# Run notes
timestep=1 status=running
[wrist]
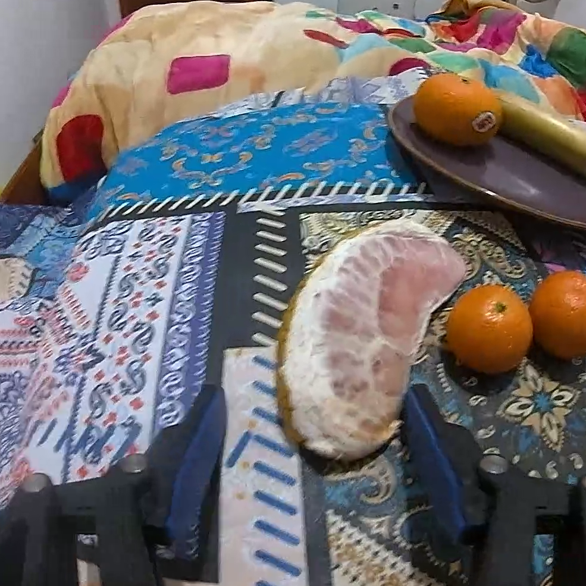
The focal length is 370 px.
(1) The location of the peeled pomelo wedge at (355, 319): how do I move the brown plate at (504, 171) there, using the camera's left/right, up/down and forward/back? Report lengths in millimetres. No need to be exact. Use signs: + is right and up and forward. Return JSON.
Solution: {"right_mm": -114, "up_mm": -93, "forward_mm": -89}
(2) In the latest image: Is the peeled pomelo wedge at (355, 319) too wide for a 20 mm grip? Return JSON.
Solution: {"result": true}
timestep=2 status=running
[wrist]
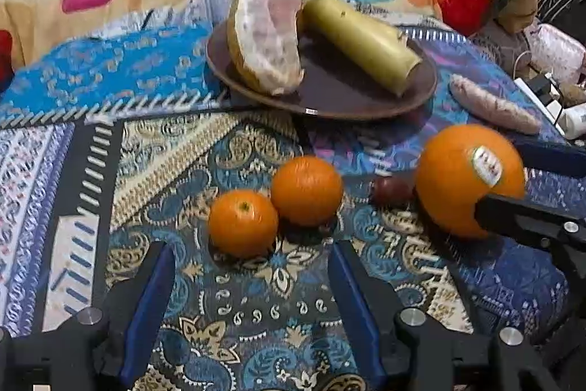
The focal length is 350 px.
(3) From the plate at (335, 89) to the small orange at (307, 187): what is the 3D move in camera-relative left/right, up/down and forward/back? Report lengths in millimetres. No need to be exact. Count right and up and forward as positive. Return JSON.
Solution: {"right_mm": -37, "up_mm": -67, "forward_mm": -91}
